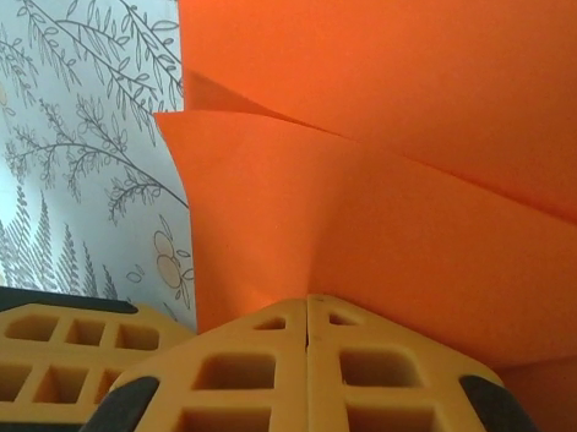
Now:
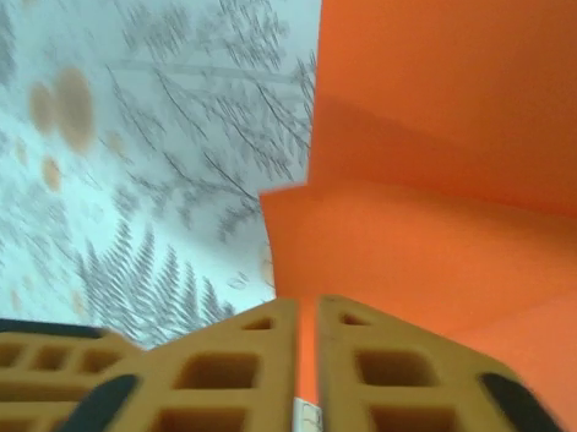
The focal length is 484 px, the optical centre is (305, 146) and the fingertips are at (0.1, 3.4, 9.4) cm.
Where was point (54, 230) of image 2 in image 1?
out of view
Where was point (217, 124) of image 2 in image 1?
[88, 62]
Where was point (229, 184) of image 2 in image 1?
[109, 146]
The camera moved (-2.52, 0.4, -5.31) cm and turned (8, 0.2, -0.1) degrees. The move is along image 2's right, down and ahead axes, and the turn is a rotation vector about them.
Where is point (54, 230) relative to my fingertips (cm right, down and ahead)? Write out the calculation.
Same point in image 1: out of view, so can't triangulate
Depth by eye ~ 29.9 cm
Right of the camera = (x - centre x) * depth / focal length = (54 - 305) * 29.9 / 484 = -15.5 cm
Down from the camera = (y - centre y) * depth / focal length = (230 - 146) * 29.9 / 484 = 5.2 cm
From the fingertips = (right, down, depth) - fingertips = (-15.5, 5.2, 29.9) - (0.1, 3.4, 9.4) = (-15.6, 1.8, 20.5) cm
Between the fingers? no
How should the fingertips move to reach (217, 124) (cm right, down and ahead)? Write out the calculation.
Same point in image 1: (88, 62)
Lens distortion: small
With the camera's turn undone = (88, 62) rotated by (-8, -0.2, 0.1) degrees = (89, 130)
Disparity in x = 89 - 217 = -128 px
Pixels from centre = 89 - 305 = -216 px
Depth = (focal length * move right - pixels from centre * move ahead) / disparity = (484 * (-2.52) - (-216) * (-5.31)) / (-128) = (-1219.68 - 1146.96) / (-128) = -2366.64 / (-128) = 18.5 cm
Right of the camera = (x - centre x) * depth / focal length = (217 - 305) * 18.5 / 484 = -3.4 cm
Down from the camera = (y - centre y) * depth / focal length = (124 - 146) * 18.5 / 484 = -0.8 cm
From the fingertips = (right, down, depth) - fingertips = (-3.4, -0.8, 18.5) - (0.1, 3.4, 9.4) = (-3.5, -4.2, 9.1) cm
Between the fingers? no
